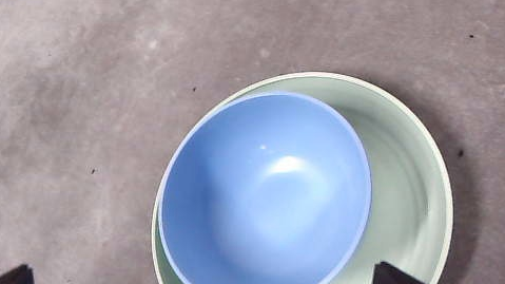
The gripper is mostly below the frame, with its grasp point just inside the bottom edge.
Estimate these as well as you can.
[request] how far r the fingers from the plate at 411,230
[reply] About 8.2 in.
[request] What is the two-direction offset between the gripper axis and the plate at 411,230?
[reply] 4.9 in right, 2.8 in down.
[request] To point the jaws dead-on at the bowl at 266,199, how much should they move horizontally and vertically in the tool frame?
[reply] 1.8 in right, 3.0 in down.
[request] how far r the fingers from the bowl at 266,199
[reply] About 8.8 in.
